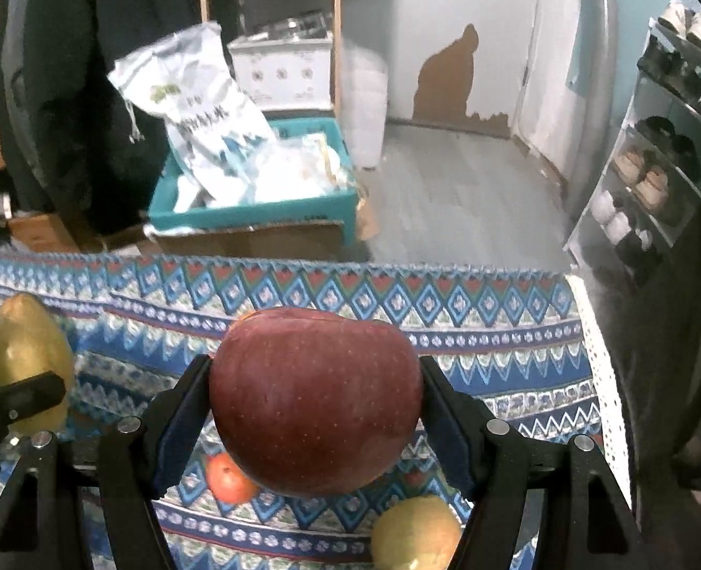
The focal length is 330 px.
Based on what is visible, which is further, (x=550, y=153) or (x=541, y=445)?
(x=550, y=153)

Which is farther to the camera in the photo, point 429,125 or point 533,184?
point 429,125

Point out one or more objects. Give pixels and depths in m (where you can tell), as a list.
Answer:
- teal box (253, 213): 0.486 m
- pear (26, 353)
- red apple (314, 400): 0.078 m
- grey floor (454, 199): 1.119 m
- printed white bag (200, 99): 0.481 m
- small yellow-green fruit (414, 540): 0.172 m

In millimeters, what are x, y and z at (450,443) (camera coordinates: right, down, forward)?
(28, 42, 77)

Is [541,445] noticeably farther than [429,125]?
No

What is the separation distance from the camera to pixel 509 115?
1442 millimetres

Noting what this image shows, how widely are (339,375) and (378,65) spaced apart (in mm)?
1068

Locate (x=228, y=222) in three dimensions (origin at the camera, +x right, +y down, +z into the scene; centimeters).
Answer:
(-19.5, -10.0, 49.1)

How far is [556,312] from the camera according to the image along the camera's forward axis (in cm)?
34.1

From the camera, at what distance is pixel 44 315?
12.1 centimetres

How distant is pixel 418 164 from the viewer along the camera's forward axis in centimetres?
125.6

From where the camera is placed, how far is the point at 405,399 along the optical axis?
88 millimetres

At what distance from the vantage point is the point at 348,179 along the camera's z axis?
49.7cm

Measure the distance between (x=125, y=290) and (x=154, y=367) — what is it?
0.105m

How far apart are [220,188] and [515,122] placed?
1.646 m

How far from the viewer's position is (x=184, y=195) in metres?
0.536

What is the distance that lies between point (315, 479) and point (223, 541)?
0.220 metres

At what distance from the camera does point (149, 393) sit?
26.5 centimetres
